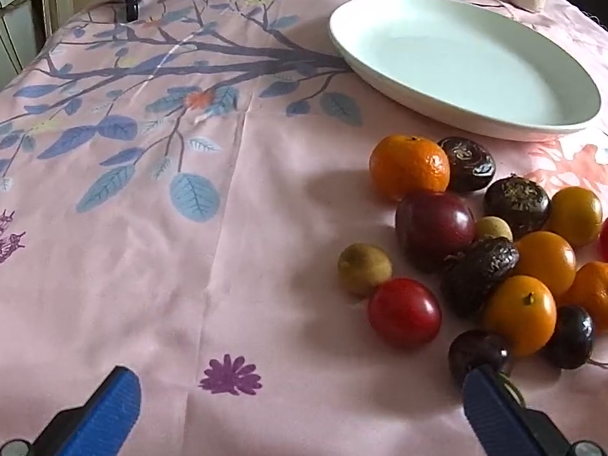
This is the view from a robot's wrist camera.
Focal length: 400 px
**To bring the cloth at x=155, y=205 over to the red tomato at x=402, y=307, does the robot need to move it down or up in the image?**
Down.

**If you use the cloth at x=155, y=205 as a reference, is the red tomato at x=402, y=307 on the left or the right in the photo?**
Right.

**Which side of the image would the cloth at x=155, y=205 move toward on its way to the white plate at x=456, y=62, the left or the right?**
Right.

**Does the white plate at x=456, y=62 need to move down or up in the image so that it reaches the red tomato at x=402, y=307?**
Down.

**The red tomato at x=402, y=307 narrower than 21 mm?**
No.

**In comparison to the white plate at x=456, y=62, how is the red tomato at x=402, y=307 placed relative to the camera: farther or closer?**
Closer.

